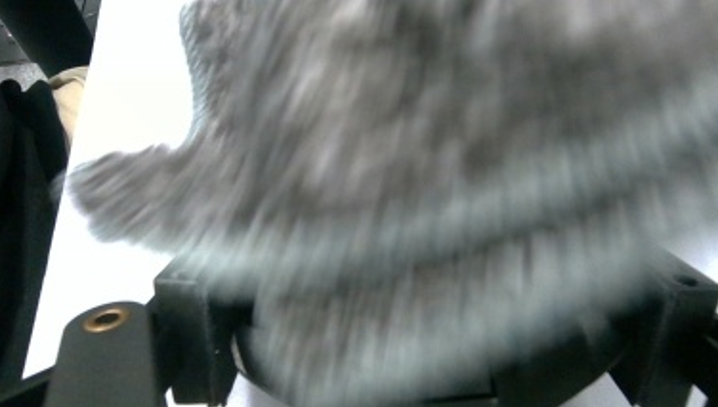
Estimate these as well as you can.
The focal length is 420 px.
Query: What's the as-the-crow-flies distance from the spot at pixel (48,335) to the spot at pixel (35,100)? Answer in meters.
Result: 0.221 m
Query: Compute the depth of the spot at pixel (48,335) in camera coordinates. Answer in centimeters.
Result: 10.5 cm
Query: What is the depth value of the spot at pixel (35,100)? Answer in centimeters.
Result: 26.1 cm
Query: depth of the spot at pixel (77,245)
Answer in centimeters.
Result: 11.6 cm
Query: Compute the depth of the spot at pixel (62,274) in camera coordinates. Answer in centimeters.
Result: 11.3 cm
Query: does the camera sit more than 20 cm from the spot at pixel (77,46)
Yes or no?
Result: yes
